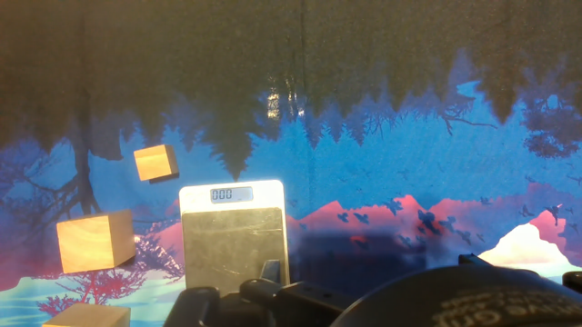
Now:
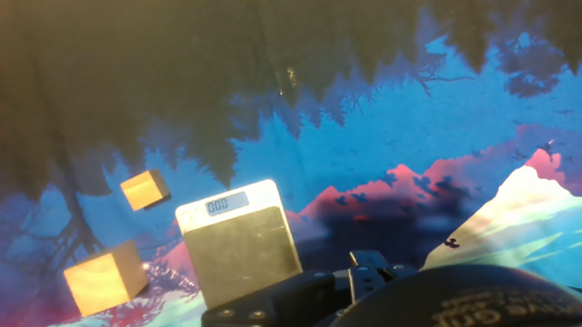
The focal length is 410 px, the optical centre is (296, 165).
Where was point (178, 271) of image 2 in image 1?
[167, 250]
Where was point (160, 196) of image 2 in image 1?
[169, 172]
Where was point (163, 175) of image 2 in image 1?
[176, 153]
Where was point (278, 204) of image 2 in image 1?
[281, 207]
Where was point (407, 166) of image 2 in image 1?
[415, 198]
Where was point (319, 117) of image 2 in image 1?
[340, 132]
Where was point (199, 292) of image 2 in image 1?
[182, 277]
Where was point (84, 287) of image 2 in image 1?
[73, 243]
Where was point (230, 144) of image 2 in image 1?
[248, 139]
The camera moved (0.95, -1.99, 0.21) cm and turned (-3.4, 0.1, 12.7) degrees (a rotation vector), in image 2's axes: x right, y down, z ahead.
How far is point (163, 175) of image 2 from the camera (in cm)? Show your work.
Same point in image 1: (176, 153)
Lens distortion: small
With the camera's turn undone = (176, 153) rotated by (3.4, -0.1, -12.7) degrees = (173, 156)
Parallax in y = 156 − 175 = -19 px
Pixels from centre = 156 − 165 = -9 px
Depth = (focal length × move down − pixels from centre × move ahead) / parallax = (410 × (-1.99) − (-9) × 0.21) / (-19) = (-815.9 − (-1.89)) / (-19) = -814.01 / (-19) = 42.8 cm
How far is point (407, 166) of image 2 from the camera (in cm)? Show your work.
Same point in image 1: (415, 198)
Lens distortion: small
With the camera's turn undone = (415, 198) rotated by (3.4, -0.1, -12.7) degrees = (416, 147)
Parallax in y = 147 − 166 = -19 px
Pixels from centre = 147 − 165 = -18 px
Depth = (focal length × move down − pixels from centre × move ahead) / parallax = (410 × (-1.99) − (-18) × 0.21) / (-19) = (-815.9 − (-3.78)) / (-19) = -812.12 / (-19) = 42.7 cm
